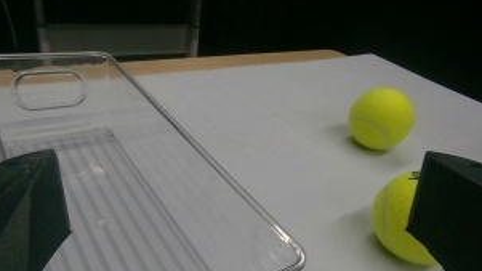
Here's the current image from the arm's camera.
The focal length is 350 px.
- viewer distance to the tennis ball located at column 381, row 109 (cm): 34.9
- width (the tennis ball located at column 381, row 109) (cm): 6.4
